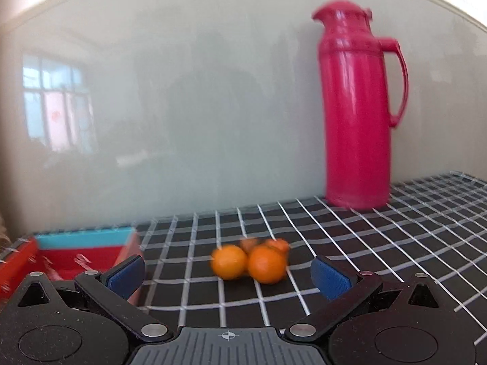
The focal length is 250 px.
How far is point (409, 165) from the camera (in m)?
0.510
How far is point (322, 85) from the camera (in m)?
0.404
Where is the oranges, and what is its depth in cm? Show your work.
Location: (249, 262)
Endpoints: (211, 259), (287, 261)
Apparent span = √((287 − 211)² + (261 − 259)²) = 76 px
Real span ≈ 8.0 cm
Depth = focal length × real span ÷ apparent span = 250 × 8.0 ÷ 76 = 26.3 cm
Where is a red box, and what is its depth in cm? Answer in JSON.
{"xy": [69, 260], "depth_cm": 29.2}
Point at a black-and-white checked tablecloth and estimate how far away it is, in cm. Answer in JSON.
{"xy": [381, 233], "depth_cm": 31.8}
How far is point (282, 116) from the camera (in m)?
0.467
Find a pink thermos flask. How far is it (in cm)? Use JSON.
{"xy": [357, 114], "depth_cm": 36.7}
